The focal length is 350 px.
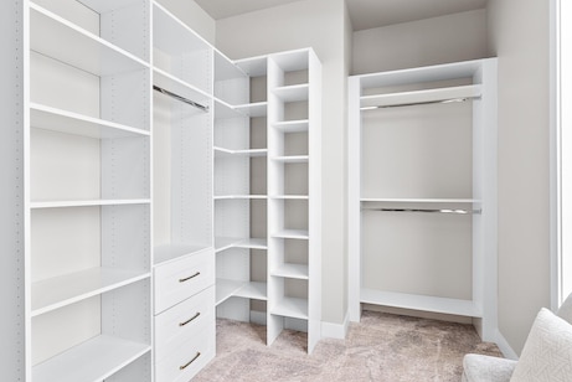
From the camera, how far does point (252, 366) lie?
2343 mm

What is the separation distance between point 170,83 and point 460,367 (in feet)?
8.95

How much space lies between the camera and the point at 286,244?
3.16m

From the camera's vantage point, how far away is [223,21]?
10.8 ft

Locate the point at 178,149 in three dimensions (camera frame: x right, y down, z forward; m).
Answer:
(-0.82, -0.31, 2.58)

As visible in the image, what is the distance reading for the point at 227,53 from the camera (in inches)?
129

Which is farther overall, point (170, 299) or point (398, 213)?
point (398, 213)

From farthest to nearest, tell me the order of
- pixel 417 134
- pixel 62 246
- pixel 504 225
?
pixel 417 134 > pixel 504 225 > pixel 62 246

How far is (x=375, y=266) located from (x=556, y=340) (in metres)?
2.44

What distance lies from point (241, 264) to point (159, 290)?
4.46 feet

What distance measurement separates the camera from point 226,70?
2.84m

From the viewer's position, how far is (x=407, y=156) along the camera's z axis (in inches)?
133

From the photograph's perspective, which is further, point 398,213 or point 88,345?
point 398,213

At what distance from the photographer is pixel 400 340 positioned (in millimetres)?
2835

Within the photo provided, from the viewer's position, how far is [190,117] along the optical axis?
255 cm

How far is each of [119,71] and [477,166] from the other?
2786 mm

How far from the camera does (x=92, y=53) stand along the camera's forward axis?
1.67 meters

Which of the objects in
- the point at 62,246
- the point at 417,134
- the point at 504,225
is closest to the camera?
the point at 62,246

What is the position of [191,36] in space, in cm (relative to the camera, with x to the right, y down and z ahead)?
(-62, -101, 225)

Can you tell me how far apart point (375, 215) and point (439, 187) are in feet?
2.04

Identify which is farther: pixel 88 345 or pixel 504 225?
pixel 504 225

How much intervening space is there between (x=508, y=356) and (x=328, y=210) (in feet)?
5.24

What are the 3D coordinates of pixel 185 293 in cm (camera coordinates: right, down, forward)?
(-62, 63, 210)
